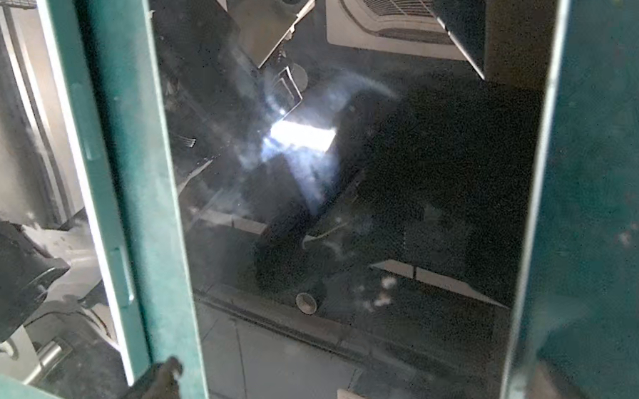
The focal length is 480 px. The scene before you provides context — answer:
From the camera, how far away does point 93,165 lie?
0.116 m

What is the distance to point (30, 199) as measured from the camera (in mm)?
133

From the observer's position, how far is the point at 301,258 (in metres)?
0.106

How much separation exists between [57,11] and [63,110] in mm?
21

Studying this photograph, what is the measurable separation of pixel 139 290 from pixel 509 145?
0.107 m

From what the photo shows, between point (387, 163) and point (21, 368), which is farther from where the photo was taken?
point (21, 368)

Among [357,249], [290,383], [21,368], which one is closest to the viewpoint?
[357,249]

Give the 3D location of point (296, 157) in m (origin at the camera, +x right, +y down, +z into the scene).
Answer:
(-0.004, -0.008, 0.095)

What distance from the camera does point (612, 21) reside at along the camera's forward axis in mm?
66

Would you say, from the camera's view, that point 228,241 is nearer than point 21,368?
Yes

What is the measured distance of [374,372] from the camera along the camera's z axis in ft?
0.370

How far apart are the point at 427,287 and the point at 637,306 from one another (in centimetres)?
3.7

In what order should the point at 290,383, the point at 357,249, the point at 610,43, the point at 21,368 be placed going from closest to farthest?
1. the point at 610,43
2. the point at 357,249
3. the point at 290,383
4. the point at 21,368

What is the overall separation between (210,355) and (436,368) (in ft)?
0.197

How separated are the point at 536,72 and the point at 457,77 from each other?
12 mm

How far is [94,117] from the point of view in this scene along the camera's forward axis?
0.370 ft

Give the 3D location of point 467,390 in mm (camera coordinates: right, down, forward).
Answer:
(31, 36, 105)

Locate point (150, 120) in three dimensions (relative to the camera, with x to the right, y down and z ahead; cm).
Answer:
(-3.8, -1.8, 11.2)

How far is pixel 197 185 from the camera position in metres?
0.108

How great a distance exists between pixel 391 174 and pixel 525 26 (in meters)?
0.034

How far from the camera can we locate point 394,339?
0.348ft

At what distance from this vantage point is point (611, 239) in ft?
0.269

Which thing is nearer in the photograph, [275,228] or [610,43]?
[610,43]
